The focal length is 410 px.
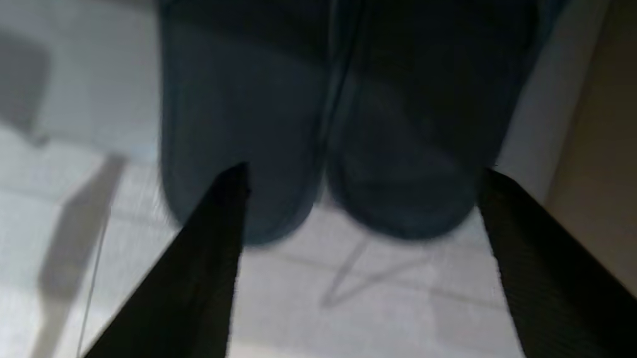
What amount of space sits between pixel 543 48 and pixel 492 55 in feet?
0.125

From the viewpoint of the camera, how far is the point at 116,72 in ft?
0.657

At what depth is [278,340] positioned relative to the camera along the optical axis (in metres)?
0.300

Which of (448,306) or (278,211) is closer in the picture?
(278,211)

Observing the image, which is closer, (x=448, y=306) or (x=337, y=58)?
(x=337, y=58)

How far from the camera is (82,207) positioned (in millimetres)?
284

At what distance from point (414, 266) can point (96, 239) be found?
227 mm

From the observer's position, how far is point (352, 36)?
18.7cm

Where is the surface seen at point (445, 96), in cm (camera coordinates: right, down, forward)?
(5.9, -3.9, 18.9)

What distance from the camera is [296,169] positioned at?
195mm

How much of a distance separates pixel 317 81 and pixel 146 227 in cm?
17.3

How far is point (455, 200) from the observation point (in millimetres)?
197

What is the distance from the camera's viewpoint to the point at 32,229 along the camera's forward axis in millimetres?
284

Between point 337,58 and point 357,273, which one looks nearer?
point 337,58

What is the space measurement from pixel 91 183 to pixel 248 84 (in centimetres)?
16.0

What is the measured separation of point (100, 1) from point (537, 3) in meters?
0.202

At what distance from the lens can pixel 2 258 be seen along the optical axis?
28.5 centimetres

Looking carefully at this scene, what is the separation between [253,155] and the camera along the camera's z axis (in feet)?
0.641

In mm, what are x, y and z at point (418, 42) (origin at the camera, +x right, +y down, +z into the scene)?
(45, -62, 186)

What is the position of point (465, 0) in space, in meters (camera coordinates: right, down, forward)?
(0.066, -0.080, 0.182)

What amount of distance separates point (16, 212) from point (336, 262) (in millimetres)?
223
